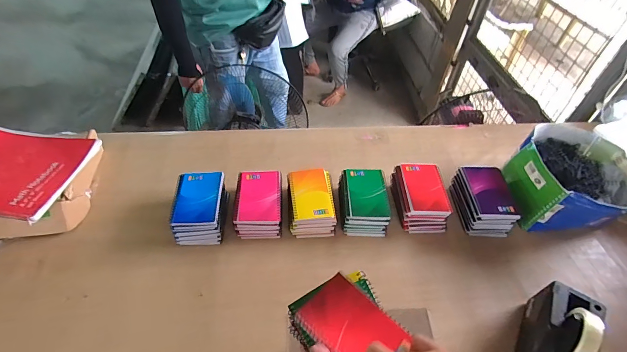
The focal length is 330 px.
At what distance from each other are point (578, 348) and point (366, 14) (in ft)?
7.676

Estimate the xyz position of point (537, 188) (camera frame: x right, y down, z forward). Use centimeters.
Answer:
(47.8, 2.7, 71.5)

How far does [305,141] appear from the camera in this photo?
88.7 cm

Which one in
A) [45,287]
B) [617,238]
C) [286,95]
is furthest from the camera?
[286,95]

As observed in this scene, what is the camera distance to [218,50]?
52.27 inches

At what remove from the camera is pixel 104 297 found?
0.598 metres

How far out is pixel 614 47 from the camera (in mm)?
1068

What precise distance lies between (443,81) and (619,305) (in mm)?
1959

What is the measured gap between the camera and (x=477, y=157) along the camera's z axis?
0.884 meters

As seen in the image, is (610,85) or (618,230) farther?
(610,85)

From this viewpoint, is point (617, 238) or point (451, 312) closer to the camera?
point (451, 312)

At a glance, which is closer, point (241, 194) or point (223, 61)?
point (241, 194)

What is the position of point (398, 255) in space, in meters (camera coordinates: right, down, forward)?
(0.173, 0.164, 0.682)

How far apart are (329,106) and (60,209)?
7.712ft

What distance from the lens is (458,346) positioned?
0.567 metres

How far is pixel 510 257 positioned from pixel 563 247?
0.138 metres

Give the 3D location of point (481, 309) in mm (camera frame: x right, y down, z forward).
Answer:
(306, 245, 611)

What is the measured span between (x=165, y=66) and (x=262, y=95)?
845 mm

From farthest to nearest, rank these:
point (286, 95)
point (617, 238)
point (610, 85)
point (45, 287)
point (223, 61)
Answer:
1. point (286, 95)
2. point (223, 61)
3. point (610, 85)
4. point (617, 238)
5. point (45, 287)

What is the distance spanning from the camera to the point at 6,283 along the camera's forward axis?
611 mm

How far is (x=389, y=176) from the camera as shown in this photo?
817 mm

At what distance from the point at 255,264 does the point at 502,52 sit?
5.775 ft

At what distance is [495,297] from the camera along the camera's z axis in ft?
2.083
